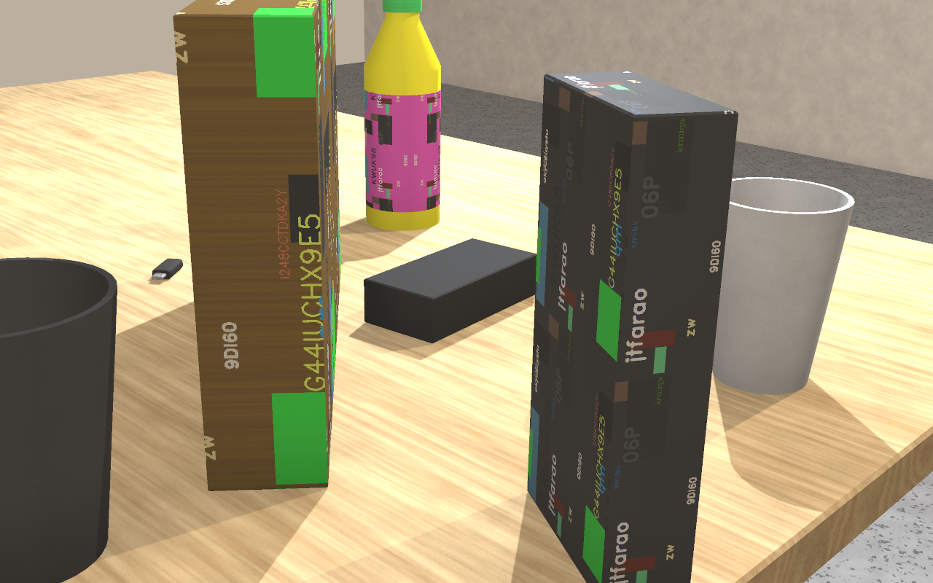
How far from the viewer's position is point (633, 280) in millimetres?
368

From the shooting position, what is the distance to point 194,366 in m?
0.61

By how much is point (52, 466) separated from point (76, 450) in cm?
1.0

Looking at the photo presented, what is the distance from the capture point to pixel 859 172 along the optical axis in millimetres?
3995

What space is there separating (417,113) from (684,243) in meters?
0.49

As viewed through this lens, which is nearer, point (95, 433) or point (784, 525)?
point (95, 433)

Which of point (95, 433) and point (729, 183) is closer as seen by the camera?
point (729, 183)

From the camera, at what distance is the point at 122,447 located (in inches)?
20.52

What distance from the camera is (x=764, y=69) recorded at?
169.29 inches

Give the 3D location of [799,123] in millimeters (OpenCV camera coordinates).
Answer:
(1292, -651, 4239)

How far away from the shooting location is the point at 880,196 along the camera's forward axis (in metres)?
3.68

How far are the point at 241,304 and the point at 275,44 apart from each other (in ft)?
0.36

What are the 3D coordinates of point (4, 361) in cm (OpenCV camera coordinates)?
(-15.6, 2.4, 37.0)

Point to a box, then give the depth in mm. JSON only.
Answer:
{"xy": [449, 289], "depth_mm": 651}

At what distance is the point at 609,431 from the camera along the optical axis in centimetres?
38.9

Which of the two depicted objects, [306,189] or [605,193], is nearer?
[605,193]

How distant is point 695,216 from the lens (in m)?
0.37

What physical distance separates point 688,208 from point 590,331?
0.06 metres
